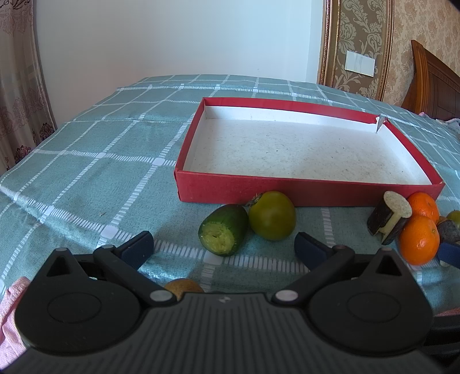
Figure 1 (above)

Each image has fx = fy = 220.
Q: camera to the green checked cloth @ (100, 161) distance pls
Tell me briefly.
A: It's about 23.6 centimeters away.
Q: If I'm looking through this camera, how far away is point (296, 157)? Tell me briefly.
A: Its depth is about 23.8 centimeters.
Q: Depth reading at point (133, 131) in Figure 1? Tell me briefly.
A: Looks like 29.6 centimeters.
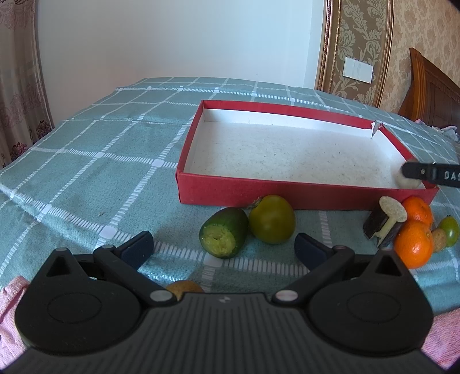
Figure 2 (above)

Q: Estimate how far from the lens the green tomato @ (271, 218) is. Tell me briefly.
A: The green tomato @ (271, 218) sits about 14.3 centimeters away.
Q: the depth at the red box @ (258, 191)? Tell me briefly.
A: The depth is 16.4 centimeters.
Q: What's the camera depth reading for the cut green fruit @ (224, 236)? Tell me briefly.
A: 13.5 centimeters, roughly.
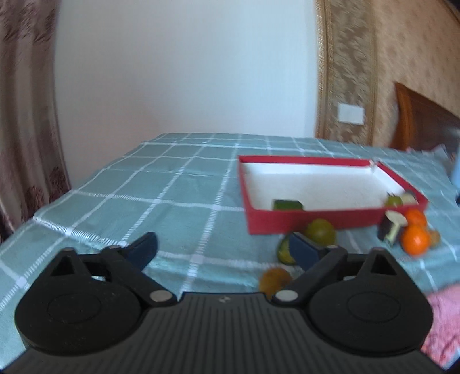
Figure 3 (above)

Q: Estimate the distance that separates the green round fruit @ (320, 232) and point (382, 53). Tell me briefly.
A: It's about 128.8 centimeters.
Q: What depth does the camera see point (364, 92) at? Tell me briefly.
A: 84.5 centimeters from the camera.
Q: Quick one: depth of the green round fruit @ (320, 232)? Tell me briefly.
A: It's roughly 19.9 centimeters from the lens.
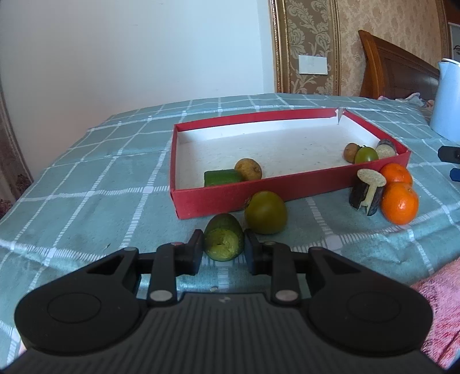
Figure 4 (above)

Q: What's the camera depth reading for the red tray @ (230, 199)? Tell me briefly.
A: Close to 18.6 centimeters.
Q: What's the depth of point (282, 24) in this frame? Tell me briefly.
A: Somewhere near 67.9 centimeters.
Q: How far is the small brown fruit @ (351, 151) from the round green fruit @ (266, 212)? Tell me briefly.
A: My estimate is 17.2 centimeters.
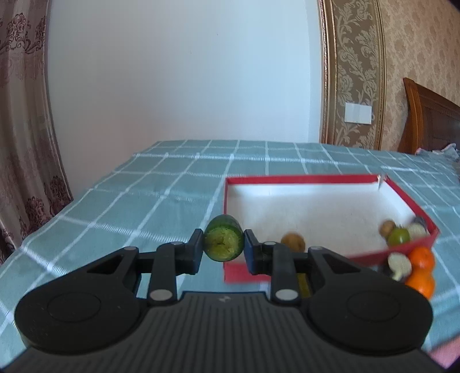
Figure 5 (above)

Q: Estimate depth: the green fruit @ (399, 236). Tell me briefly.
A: Around 19.9 centimeters.
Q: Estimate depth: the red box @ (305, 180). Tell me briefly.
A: I'd say 35.2 centimeters.
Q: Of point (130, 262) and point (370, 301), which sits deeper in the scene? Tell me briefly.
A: It's point (130, 262).
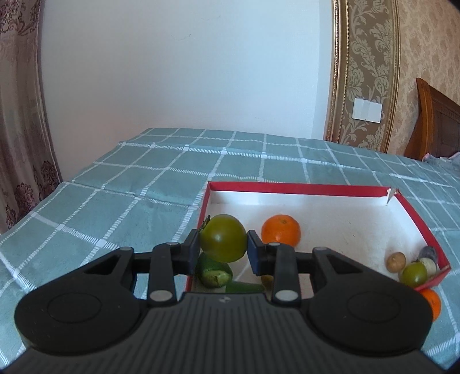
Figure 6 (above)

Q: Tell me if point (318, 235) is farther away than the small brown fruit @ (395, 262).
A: yes
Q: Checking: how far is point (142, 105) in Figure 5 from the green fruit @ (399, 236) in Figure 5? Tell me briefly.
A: 90.0 centimeters
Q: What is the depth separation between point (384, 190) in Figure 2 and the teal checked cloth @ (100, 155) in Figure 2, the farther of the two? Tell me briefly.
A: Around 8.6 centimeters deeper.
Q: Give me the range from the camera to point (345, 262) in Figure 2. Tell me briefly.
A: The depth is 7.8 centimeters.
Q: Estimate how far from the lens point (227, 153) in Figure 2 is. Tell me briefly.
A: About 24.9 centimeters from the camera.
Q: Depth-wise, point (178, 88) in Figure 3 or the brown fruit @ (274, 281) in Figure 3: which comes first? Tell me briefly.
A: the brown fruit @ (274, 281) in Figure 3
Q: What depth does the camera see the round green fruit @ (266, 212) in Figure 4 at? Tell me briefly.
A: It's roughly 16.2 centimeters from the lens.
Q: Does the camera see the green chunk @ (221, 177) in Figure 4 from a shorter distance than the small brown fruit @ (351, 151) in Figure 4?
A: yes
